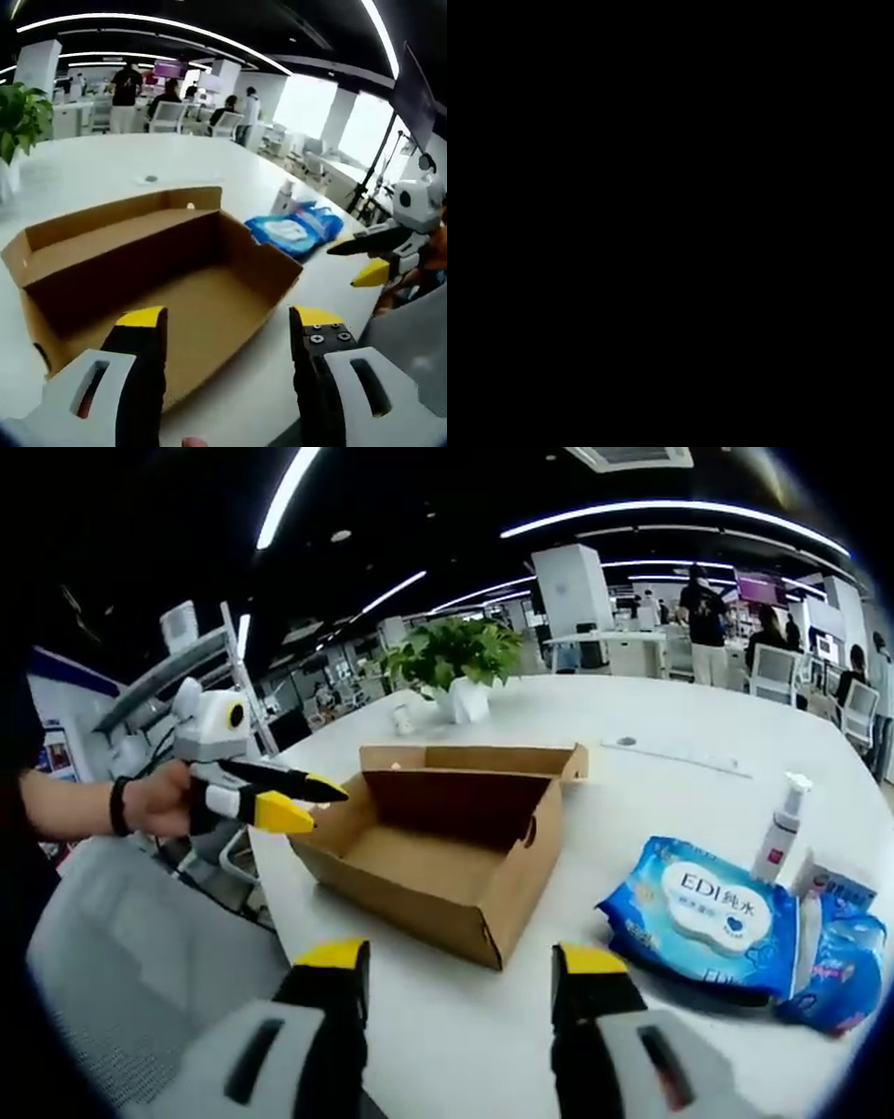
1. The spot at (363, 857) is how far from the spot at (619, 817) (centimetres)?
33.8 cm
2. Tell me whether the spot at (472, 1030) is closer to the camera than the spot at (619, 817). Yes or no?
yes
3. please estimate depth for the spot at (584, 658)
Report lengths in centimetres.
349.9 cm
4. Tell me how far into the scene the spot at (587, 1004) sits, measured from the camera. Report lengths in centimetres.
6.3 cm
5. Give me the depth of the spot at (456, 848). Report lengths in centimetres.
35.2 cm
